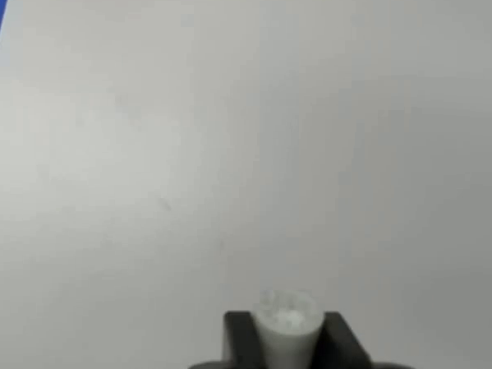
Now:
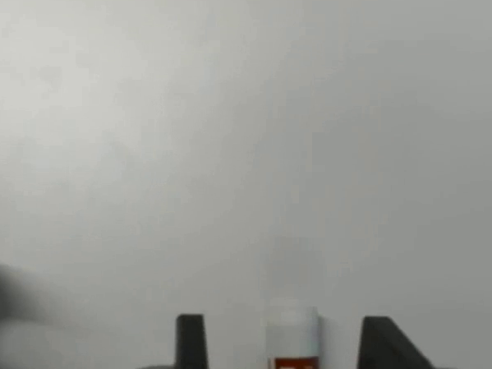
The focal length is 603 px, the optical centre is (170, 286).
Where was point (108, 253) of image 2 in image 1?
out of view
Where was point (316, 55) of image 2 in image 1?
[452, 245]
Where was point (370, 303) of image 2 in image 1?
out of view
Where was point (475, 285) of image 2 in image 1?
out of view
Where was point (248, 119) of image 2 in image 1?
[413, 285]
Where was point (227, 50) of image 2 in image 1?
[398, 243]
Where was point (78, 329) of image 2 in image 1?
out of view
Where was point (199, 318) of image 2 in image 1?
on the gripper
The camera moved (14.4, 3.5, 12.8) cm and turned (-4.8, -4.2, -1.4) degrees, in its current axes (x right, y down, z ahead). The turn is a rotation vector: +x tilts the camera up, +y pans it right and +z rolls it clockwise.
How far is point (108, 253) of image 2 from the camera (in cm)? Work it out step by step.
Same point in image 1: out of view, so can't triangulate
Depth by eye ≈ 22.4 cm
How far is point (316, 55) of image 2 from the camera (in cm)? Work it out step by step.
Same point in image 1: (452, 245)
Lens distortion: small
Without the rotation = (452, 245) rotated by (4.8, 4.2, 1.4) degrees = (512, 199)
Disparity in x = 512 - 316 = 196 px
Pixels from centre = 512 - 170 = 342 px
Depth = (focal length * move right - pixels from centre * move ahead) / disparity = (603 * 14.4 - 342 * 12.8) / 196 = (8683.2 - 4377.6) / 196 = 4305.6 / 196 = 22.0 cm
